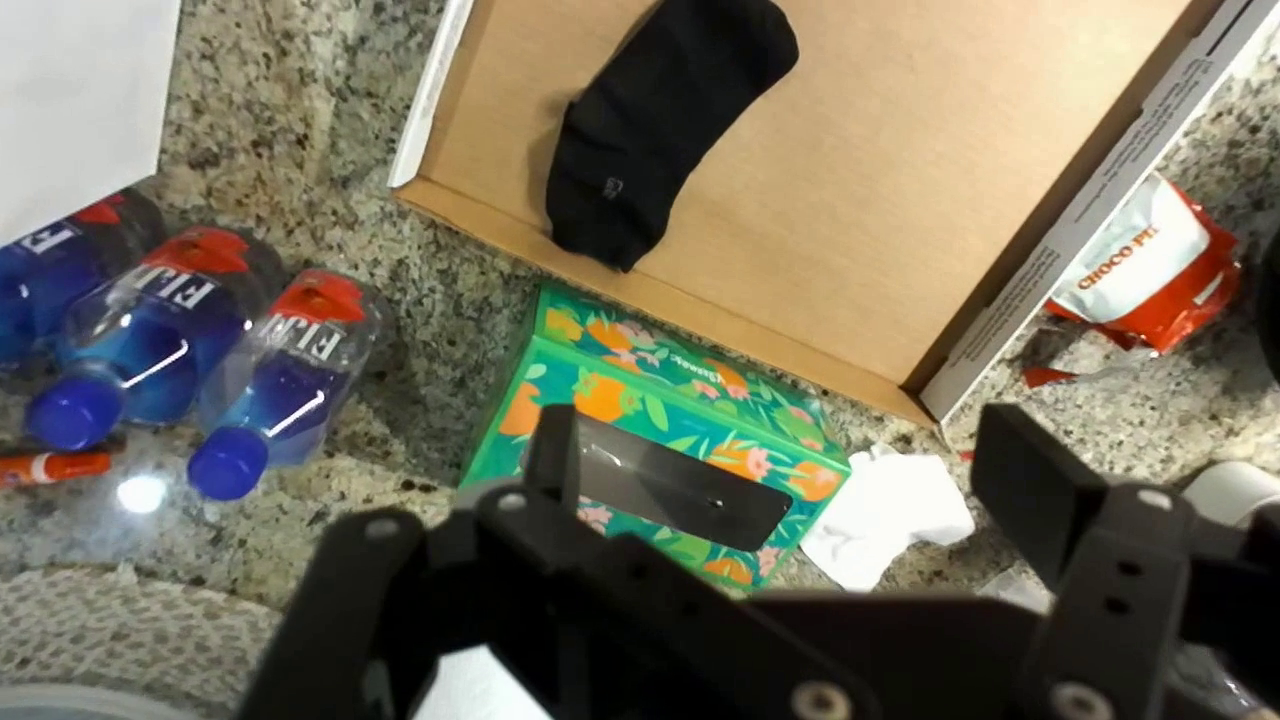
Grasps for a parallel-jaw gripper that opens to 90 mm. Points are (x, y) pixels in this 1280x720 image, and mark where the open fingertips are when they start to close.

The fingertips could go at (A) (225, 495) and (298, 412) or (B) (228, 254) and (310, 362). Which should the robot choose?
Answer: A

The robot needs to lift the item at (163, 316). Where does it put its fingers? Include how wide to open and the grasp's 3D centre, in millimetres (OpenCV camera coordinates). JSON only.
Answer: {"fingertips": [[45, 340], [137, 442]], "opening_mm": 61, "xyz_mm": [-263, 15, 349]}

